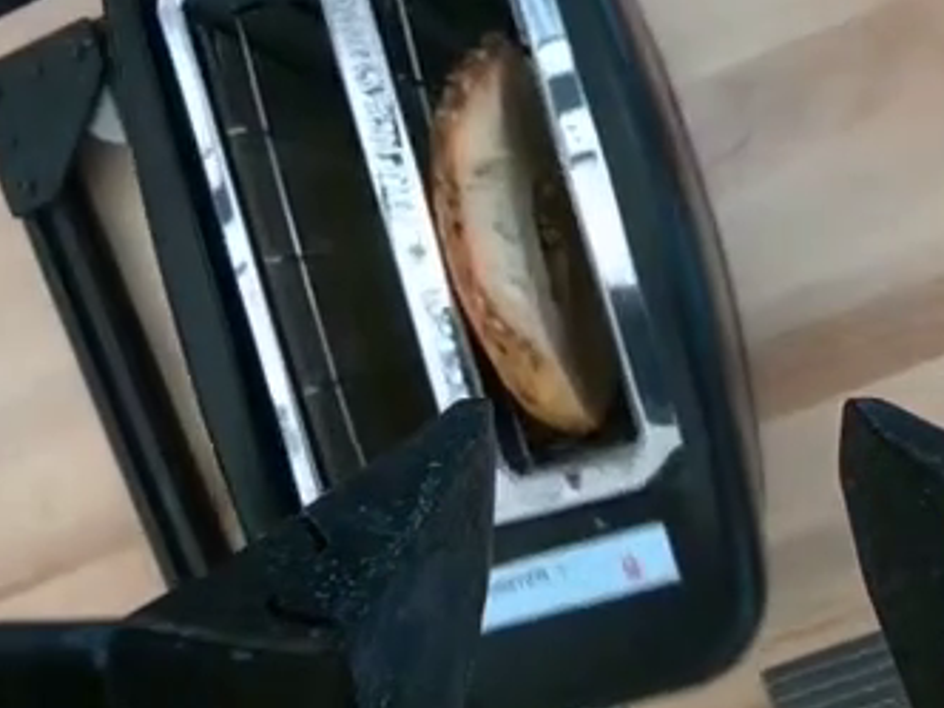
From one end to the other, the tan bagel is roughly 0.087 meters.
Width-wise, the tan bagel comes in at 0.029 meters.
